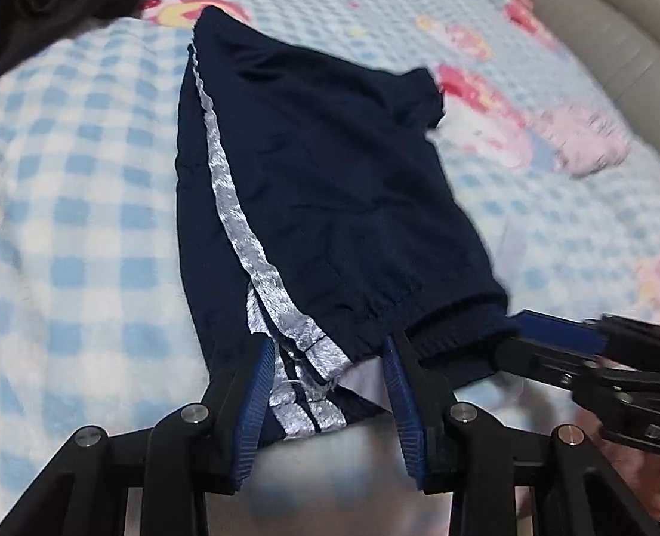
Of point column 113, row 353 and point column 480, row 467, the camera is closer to point column 480, row 467.
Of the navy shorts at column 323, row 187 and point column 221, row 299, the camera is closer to point column 221, row 299.
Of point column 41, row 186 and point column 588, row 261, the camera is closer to point column 41, row 186.
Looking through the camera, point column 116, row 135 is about 6.2 inches away.
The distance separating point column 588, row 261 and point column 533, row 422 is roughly 6.7 inches.
